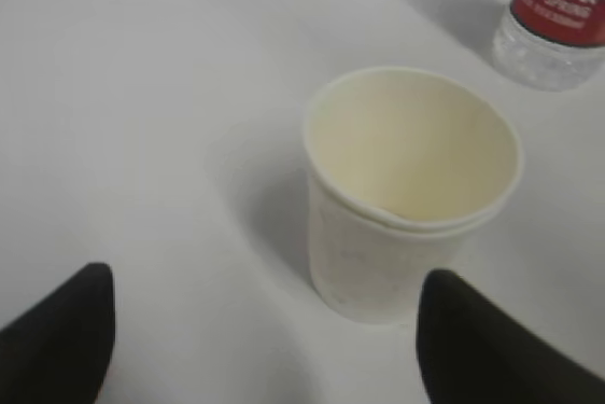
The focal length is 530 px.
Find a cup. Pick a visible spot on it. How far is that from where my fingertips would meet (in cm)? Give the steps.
Where the fingertips would meet: pixel (271, 291), depth ~ 12.0 cm
Cup: pixel (384, 120), depth ~ 19.9 cm
Ahead = object depth - fingertip depth = 19.9 - 12.0 = 7.9 cm
Right of the fingertips ~ 4.4 cm
Down from the fingertips ~ -4.4 cm
Distance = sqrt(ahead**2 + right**2 + down**2) = sqrt(7.9**2 + 4.4**2 + (-4.4)**2) = 10.1 cm
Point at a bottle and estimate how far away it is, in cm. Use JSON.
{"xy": [549, 42], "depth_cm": 27.9}
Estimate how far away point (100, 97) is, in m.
0.293
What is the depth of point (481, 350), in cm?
9.1
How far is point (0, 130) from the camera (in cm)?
27.3
